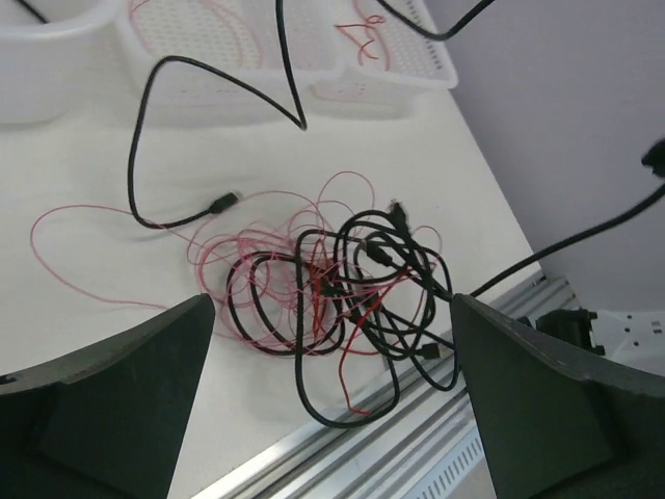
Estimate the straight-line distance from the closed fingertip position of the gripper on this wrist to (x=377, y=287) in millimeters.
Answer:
366

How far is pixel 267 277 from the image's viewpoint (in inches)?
18.47

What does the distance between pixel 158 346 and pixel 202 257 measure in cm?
34.5

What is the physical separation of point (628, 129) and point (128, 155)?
788 millimetres

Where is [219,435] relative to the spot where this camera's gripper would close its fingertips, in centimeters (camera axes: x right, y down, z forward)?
(-10.8, 15.3, 23.5)

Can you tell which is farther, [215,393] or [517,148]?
[517,148]

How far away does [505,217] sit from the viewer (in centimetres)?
80.3

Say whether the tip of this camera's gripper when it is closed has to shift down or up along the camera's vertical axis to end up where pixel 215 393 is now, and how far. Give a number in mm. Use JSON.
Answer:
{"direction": "down", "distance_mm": 116}

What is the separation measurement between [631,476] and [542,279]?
84.7 cm

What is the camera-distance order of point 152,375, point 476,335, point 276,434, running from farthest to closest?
point 276,434, point 476,335, point 152,375

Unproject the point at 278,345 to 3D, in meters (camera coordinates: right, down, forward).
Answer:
(-0.061, 0.098, 0.447)

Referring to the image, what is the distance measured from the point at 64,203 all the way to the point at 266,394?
0.884 feet

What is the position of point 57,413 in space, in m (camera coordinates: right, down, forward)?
(-0.046, 0.026, 0.067)

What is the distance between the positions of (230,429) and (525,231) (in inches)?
29.29

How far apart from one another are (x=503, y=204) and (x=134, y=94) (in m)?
0.67

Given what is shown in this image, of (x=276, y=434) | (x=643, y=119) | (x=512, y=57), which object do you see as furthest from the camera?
(x=512, y=57)

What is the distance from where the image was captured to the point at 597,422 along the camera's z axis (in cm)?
6.6

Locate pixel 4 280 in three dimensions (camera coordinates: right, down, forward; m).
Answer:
(-0.275, 0.020, 0.335)

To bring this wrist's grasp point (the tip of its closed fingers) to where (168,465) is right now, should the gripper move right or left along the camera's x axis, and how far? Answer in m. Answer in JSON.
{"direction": "left", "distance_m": 0.044}

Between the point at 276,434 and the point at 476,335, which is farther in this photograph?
the point at 276,434

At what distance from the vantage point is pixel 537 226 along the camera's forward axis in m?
0.86

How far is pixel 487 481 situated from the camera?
0.54m

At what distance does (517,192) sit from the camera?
0.87 m

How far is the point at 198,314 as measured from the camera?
13.5 cm

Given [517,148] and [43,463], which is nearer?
[43,463]

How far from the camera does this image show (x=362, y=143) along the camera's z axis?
64.2cm

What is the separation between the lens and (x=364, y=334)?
1.667 ft
